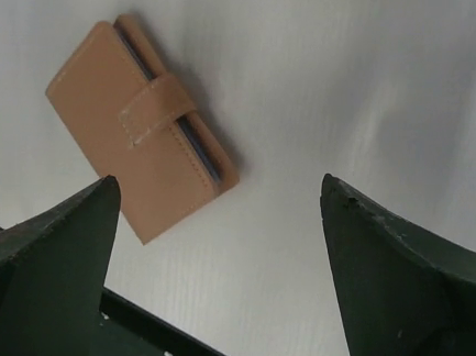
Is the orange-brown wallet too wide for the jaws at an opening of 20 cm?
no
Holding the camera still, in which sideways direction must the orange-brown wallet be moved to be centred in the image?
right
